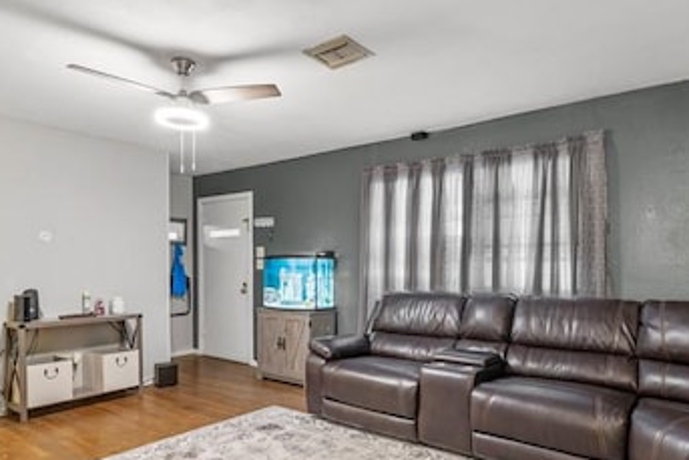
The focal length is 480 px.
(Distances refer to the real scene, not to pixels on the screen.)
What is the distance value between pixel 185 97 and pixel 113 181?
2270mm

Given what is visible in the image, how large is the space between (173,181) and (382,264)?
3449 millimetres

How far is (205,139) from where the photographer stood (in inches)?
197

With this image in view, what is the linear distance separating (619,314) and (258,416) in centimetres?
286

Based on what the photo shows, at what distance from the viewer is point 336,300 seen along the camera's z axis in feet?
17.8

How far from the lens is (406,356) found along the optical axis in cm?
405

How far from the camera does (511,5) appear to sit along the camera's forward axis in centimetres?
250

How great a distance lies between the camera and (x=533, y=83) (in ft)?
11.8

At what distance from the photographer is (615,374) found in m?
3.10

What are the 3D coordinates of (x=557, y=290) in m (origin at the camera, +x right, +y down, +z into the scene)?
(1.73, 0.51, 3.94)

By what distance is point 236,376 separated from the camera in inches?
213

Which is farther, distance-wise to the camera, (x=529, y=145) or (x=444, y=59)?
(x=529, y=145)

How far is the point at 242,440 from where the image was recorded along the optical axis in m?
3.36

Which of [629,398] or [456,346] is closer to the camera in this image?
[629,398]

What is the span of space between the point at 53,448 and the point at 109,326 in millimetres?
1784

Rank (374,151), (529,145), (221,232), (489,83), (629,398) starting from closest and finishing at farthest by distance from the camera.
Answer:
1. (629,398)
2. (489,83)
3. (529,145)
4. (374,151)
5. (221,232)

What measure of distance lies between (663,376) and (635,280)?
957 millimetres

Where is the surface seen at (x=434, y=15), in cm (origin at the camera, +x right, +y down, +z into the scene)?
(46, -109, 258)

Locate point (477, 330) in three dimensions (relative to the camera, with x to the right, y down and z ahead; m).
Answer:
(1.07, 0.83, 3.86)

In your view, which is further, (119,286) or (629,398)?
(119,286)

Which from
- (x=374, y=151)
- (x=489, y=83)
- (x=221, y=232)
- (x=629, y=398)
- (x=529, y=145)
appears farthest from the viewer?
(x=221, y=232)

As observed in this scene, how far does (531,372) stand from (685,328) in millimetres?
975

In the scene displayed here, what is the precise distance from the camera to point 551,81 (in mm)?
3552
